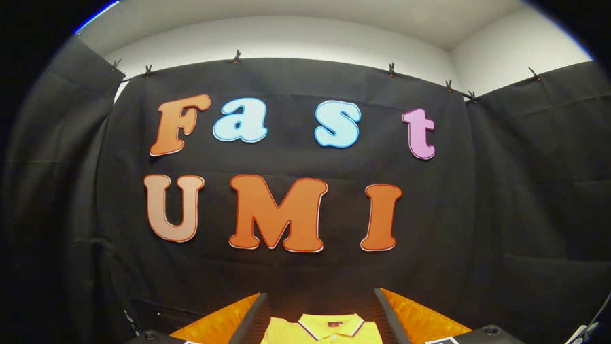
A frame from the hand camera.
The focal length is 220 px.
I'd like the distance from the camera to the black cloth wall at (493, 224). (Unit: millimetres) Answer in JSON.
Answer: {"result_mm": 749}
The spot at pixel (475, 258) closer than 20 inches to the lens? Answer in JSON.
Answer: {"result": false}
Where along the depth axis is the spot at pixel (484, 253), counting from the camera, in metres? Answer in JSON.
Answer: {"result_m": 0.743}
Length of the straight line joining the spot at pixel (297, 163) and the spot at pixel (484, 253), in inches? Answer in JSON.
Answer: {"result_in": 41.6}
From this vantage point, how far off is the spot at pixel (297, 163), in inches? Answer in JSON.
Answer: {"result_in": 34.3}
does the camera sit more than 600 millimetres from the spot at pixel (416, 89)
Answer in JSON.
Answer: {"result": true}
